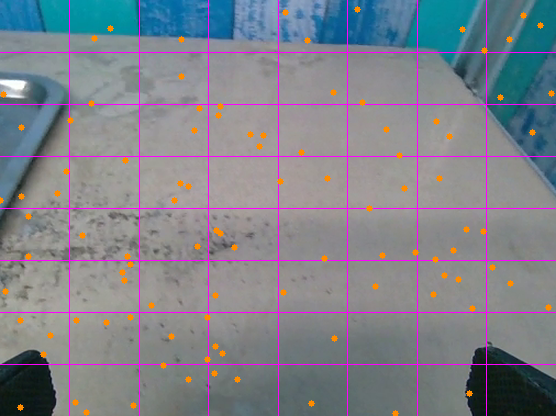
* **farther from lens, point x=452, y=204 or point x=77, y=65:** point x=77, y=65
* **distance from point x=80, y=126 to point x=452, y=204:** 0.27 metres
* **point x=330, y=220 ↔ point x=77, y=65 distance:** 0.27 metres
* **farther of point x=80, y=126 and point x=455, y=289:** point x=80, y=126
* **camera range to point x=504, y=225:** 0.29 metres
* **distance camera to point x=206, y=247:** 0.24 metres
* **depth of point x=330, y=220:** 0.27 metres
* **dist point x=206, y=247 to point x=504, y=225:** 0.20 metres
